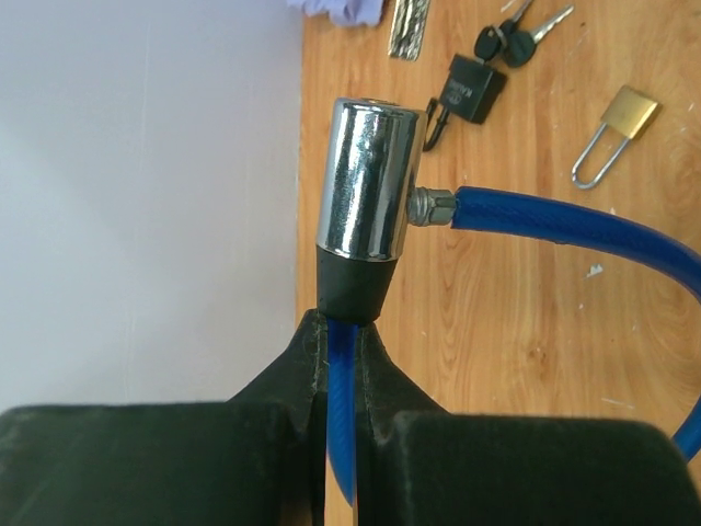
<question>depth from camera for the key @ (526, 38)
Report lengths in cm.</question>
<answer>It's 39.6 cm away.</answer>
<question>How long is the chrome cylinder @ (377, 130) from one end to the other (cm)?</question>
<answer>It's about 4.0 cm long.</answer>
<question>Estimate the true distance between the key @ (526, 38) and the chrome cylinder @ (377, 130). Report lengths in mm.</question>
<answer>Around 356 mm, point to point.</answer>
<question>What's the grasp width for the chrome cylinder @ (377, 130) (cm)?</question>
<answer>roughly 2.3 cm</answer>
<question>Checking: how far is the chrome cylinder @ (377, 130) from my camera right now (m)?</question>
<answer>Close to 0.113 m.</answer>
